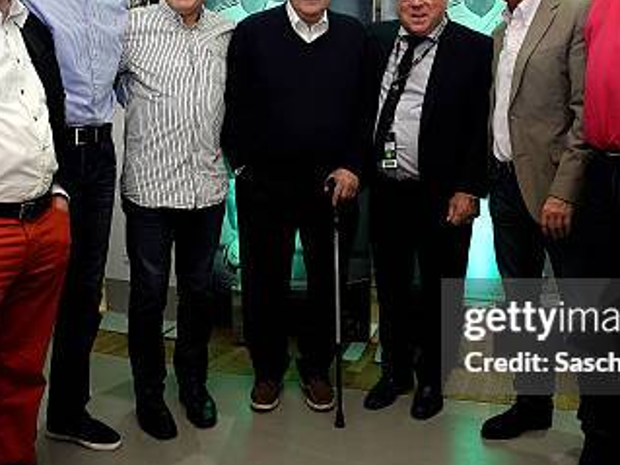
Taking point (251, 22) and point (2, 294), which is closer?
point (2, 294)

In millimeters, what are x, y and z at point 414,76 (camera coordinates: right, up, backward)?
(417, 617, -2571)

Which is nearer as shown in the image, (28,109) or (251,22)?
(28,109)

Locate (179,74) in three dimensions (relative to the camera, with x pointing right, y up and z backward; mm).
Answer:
(-476, 579, -2413)

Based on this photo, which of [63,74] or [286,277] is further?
[286,277]

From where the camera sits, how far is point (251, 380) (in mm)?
3165

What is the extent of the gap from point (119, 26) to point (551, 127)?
5.04ft

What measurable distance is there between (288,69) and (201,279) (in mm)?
883

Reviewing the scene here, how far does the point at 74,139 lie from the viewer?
7.06ft

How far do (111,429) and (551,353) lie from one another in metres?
1.75

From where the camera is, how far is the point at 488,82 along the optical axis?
2.48 meters

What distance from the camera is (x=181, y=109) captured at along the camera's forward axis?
242 cm

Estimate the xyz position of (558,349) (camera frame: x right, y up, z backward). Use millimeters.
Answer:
(997, -464, -2626)

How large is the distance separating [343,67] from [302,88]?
0.61 feet

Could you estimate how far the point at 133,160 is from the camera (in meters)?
2.46

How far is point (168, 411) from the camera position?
2.62 meters

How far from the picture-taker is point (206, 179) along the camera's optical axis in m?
2.49

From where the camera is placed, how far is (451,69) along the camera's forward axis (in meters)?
2.47

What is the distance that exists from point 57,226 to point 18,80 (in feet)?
1.32

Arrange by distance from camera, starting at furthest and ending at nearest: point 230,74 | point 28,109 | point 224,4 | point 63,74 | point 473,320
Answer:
point 224,4
point 473,320
point 230,74
point 63,74
point 28,109

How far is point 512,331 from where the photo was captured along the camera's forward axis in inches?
111

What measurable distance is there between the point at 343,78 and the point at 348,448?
1396mm

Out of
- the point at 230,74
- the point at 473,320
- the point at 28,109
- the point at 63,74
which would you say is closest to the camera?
the point at 28,109
